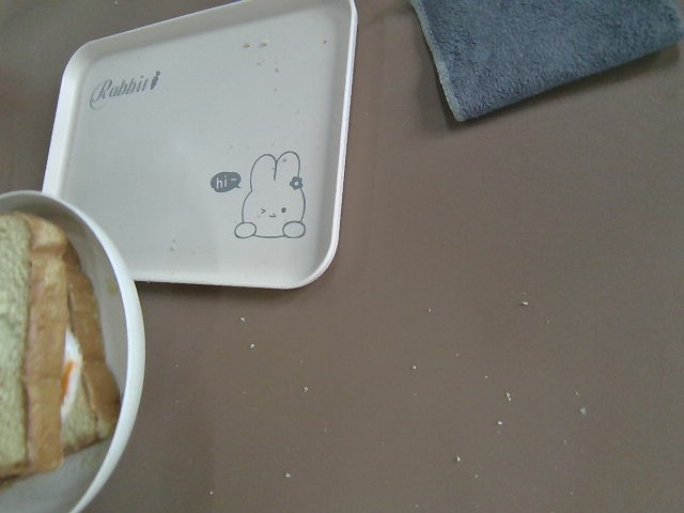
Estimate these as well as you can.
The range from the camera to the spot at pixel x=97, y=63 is 18.4 inches.
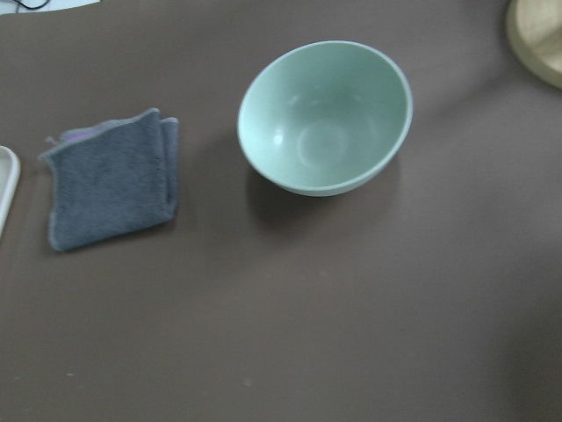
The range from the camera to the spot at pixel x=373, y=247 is 13.0 inches.
